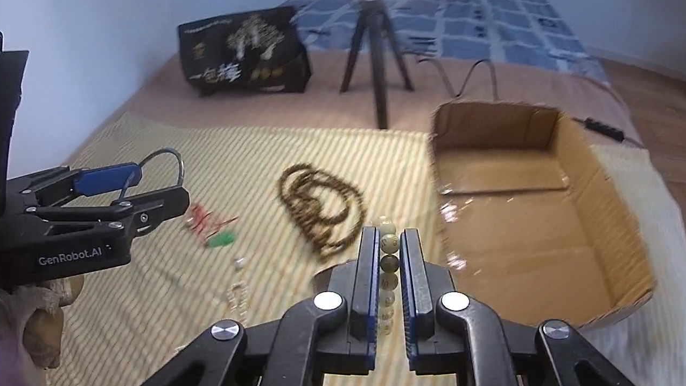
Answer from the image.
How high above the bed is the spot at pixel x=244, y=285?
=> It's 0.000m up.
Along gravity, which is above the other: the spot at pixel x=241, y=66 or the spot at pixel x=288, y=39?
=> It's the spot at pixel x=288, y=39.
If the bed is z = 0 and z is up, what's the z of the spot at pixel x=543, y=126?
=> Its height is 0.040m.
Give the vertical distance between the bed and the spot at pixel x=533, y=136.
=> It's 0.025m up.
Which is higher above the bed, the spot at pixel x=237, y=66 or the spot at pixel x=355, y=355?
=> The spot at pixel x=355, y=355 is higher.
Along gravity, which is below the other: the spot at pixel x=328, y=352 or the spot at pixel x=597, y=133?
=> The spot at pixel x=597, y=133 is lower.
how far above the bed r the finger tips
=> The tips are 0.155m up.
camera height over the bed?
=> The camera is at 0.265m.
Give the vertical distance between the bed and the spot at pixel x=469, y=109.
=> It's 0.058m up.
